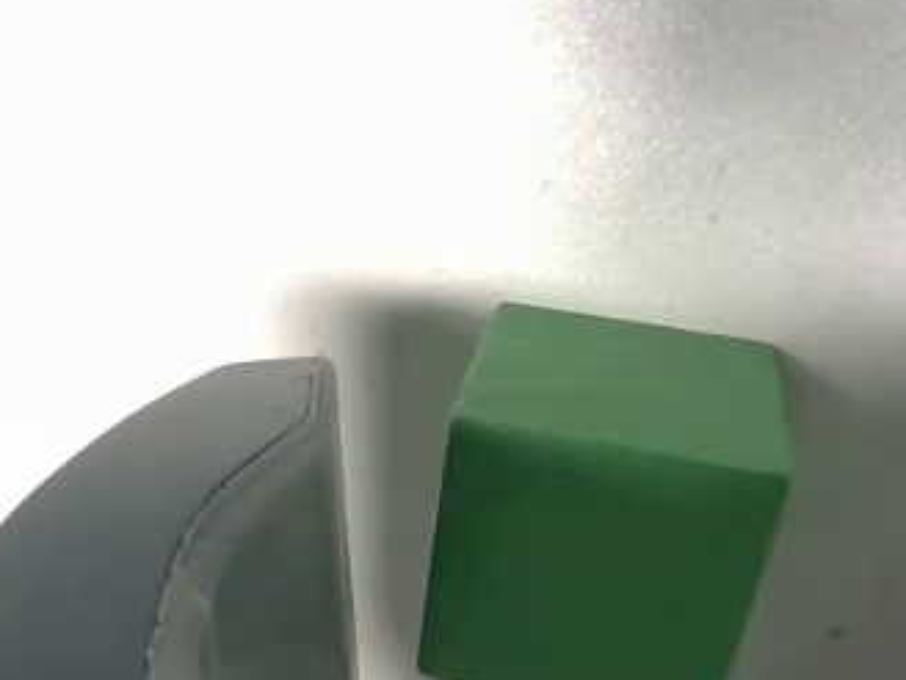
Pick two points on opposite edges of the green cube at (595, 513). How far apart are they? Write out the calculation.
Real size ≈ 3.9 cm
Opposite edges: (442, 483), (770, 548)
Size in pixels = √((770 - 442)² + (548 - 483)²) = 334 px
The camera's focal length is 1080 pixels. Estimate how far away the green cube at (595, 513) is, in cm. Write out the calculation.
Distance from the camera = focal length × real size / size in pixels = 1080 × 3.9 / 334 = 12.6 cm
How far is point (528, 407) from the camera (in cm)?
13.1
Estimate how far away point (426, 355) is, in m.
0.168
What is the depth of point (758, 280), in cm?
14.8
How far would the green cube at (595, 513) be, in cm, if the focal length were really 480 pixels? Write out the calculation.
Distance from the camera = focal length × real size / size in pixels = 480 × 3.9 / 334 = 5.6 cm
